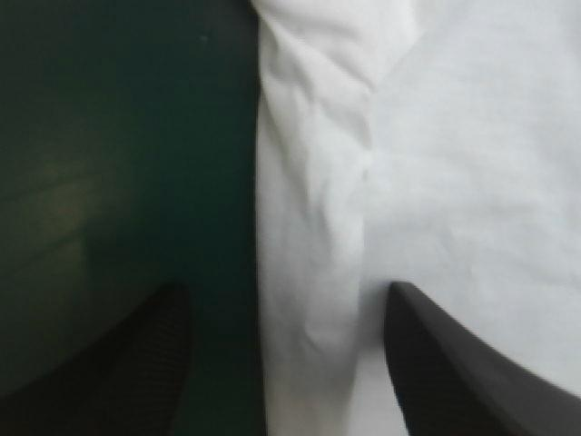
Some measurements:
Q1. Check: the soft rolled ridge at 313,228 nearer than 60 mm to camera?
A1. No

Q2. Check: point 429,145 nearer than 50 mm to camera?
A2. No

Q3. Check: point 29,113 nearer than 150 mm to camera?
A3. Yes

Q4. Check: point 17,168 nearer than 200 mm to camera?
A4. Yes

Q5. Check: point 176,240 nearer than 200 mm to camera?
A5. Yes

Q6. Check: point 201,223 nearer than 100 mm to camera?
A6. No

